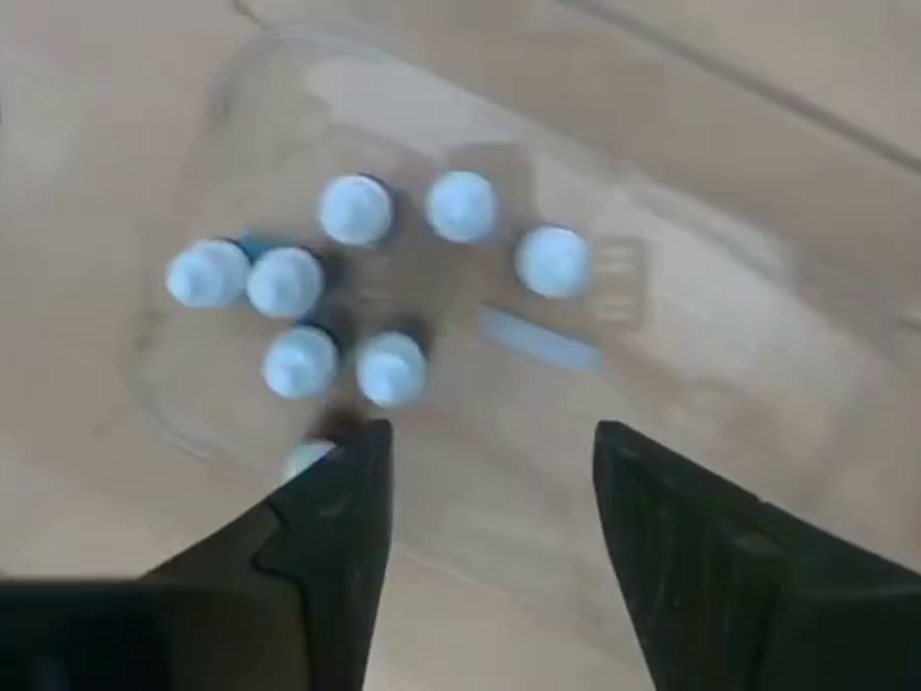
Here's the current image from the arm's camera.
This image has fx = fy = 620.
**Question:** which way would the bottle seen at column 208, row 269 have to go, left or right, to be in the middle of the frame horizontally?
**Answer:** Right

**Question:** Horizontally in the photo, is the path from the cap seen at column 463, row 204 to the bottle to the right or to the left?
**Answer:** Left

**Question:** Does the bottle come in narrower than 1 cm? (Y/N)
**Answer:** N

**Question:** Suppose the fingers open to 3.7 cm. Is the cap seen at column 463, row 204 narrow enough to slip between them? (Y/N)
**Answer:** Y

